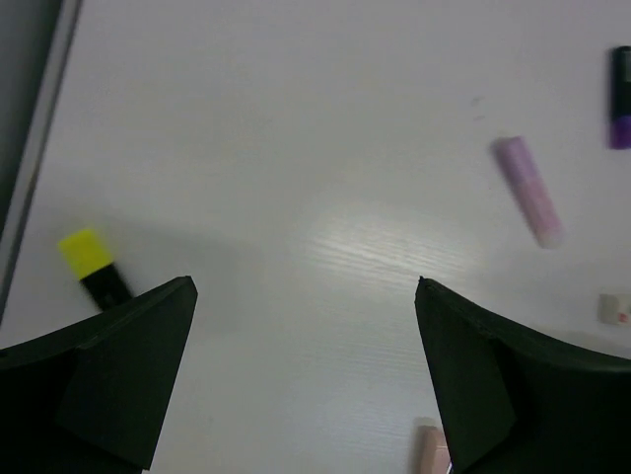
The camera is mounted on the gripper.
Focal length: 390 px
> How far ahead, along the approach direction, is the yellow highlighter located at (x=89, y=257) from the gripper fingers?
Looks like 4 inches.
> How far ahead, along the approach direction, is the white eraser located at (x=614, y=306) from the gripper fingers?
Looks like 5 inches.
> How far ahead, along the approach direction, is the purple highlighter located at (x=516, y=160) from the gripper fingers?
Looks like 8 inches.
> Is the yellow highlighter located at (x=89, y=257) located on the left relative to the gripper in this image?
yes
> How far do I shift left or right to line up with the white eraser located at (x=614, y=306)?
12 inches right or so.
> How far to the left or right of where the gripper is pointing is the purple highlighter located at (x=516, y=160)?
From here, 8 inches right.
